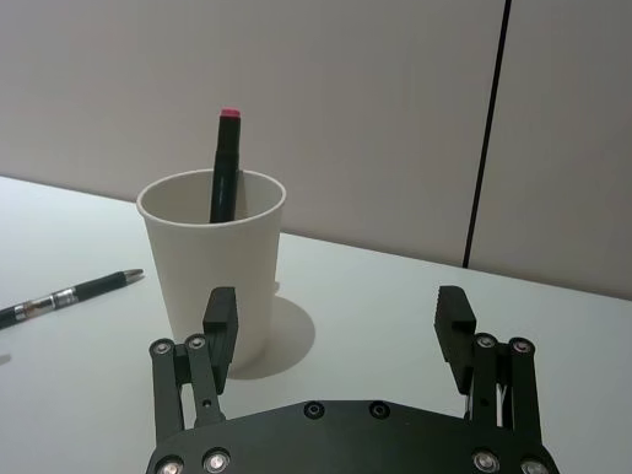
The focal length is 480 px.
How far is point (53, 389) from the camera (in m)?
0.29
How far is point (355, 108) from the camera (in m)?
0.42
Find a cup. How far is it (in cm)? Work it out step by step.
Location: (201, 256)
Opposite edges: (153, 258), (274, 273)
Span in pixels = √((274 - 153)² + (273 - 258)²) = 122 px
Real span ≈ 7.1 cm
Distance from the camera = focal length · real span / span in pixels = 480 · 7.1 / 122 = 27.9 cm
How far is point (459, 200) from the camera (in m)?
0.42
